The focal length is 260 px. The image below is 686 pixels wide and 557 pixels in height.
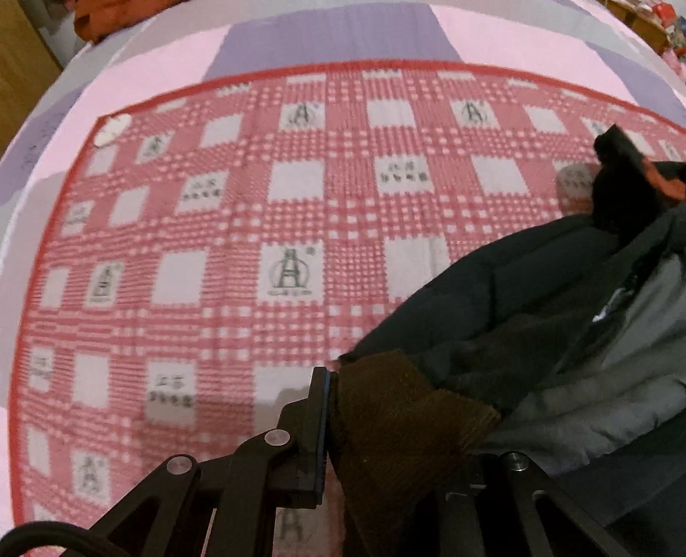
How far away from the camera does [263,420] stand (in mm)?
134

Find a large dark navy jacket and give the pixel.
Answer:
[514, 291]

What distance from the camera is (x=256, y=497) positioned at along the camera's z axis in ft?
0.165

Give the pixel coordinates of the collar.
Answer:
(414, 421)

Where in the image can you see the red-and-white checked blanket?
(291,205)

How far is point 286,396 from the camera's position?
14.0cm
